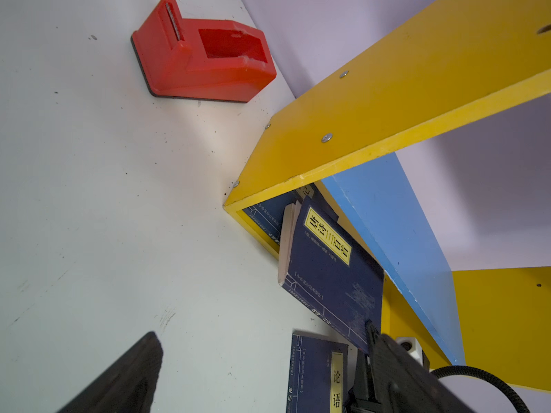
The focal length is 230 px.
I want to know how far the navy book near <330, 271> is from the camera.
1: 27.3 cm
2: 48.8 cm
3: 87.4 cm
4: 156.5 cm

1: 27.3 cm

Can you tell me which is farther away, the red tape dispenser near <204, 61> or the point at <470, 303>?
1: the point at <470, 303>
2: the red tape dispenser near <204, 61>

1: the point at <470, 303>

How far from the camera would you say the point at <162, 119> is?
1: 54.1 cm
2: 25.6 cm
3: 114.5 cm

2: 25.6 cm

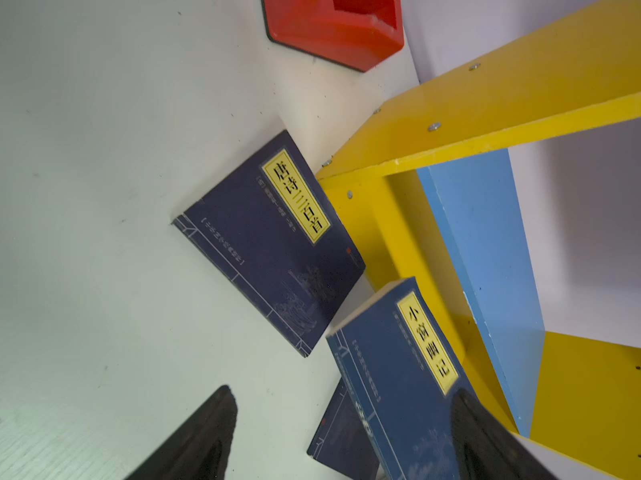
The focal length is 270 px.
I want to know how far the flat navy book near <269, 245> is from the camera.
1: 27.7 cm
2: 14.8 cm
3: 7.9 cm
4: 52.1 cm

1: 27.7 cm

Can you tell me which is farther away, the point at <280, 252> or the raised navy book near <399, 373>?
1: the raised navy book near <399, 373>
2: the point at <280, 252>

2: the point at <280, 252>

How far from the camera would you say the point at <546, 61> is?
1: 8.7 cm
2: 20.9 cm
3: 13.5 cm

2: 20.9 cm

